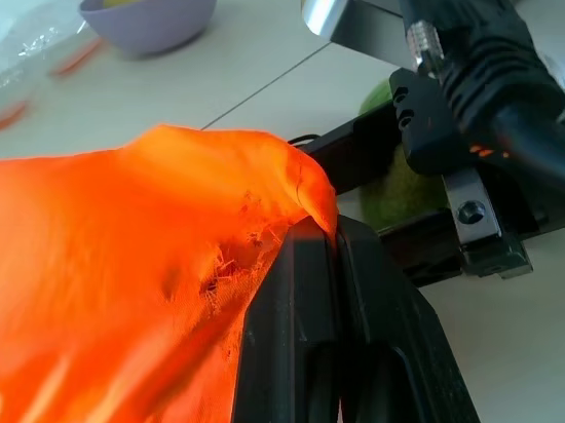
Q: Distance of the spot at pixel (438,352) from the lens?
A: The estimated depth of the spot at pixel (438,352) from the camera is 0.061 m.
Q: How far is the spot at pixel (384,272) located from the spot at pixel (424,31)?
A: The spot at pixel (384,272) and the spot at pixel (424,31) sit about 0.041 m from each other.
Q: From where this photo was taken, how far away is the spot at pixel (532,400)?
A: Seen from the camera, the spot at pixel (532,400) lies at a depth of 0.112 m.
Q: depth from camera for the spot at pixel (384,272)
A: The range from the camera to the spot at pixel (384,272) is 0.070 m.
